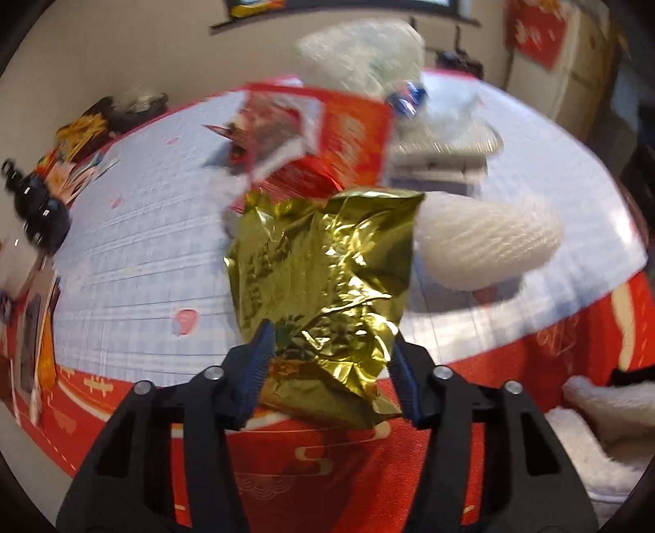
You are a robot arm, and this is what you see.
> Locate the crumpled gold foil bag and estimate the distance from the camera (metres). Not visible? Then just say not visible.
(324, 283), 0.107 metres
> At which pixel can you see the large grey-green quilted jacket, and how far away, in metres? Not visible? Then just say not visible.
not visible
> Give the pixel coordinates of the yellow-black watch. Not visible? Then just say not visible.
not visible
> Let me know the depth of the point at (337, 184).
roughly 0.164 metres
> At which pixel can you see a red wrapper, and how far away, in metres? Not visible? Then just say not visible.
(348, 140), 0.145 metres
> How far does the point at (333, 393) lie from the point of view of this shot?
roughly 0.109 metres
